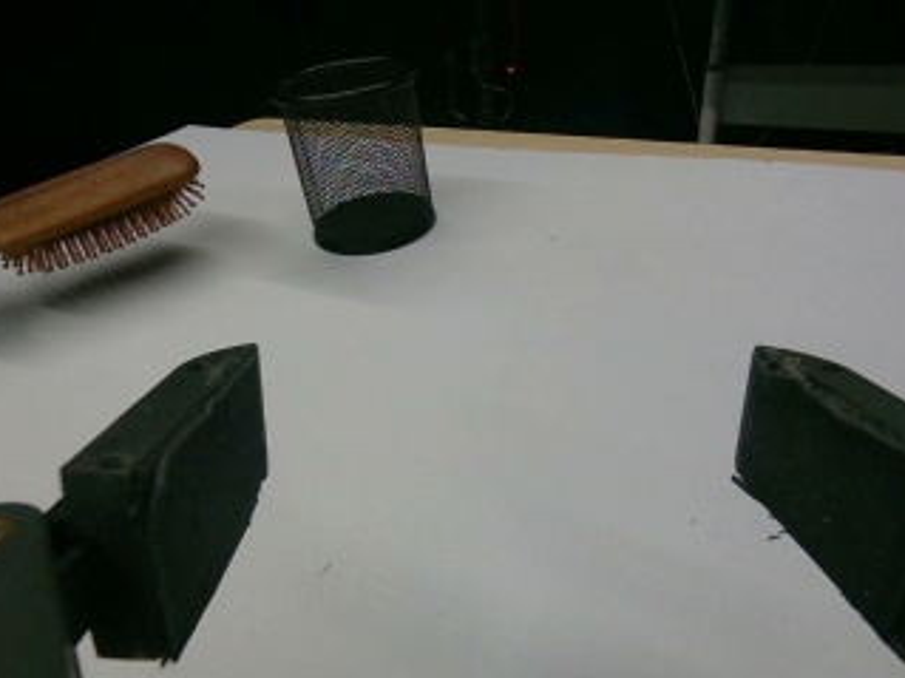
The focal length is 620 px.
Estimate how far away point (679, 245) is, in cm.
34.7
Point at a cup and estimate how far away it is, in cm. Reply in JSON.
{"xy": [344, 103], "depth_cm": 33.1}
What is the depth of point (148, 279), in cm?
39.4
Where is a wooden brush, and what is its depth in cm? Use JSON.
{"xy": [100, 205], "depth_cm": 35.5}
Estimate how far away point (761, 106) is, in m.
1.52
